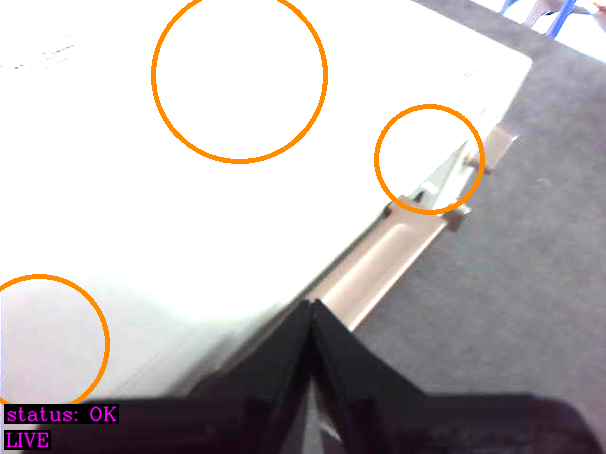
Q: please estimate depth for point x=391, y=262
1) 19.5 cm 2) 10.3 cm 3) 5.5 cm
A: 1
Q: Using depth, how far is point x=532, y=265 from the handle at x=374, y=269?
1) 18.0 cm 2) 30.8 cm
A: 2
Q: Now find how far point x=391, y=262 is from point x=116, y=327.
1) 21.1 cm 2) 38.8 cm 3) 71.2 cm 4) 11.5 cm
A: 4
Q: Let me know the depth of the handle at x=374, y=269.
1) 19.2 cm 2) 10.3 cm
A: 1
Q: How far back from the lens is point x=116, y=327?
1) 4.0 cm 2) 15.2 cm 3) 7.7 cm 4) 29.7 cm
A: 2
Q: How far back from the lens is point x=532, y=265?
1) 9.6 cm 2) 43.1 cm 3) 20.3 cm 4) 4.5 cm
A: 2
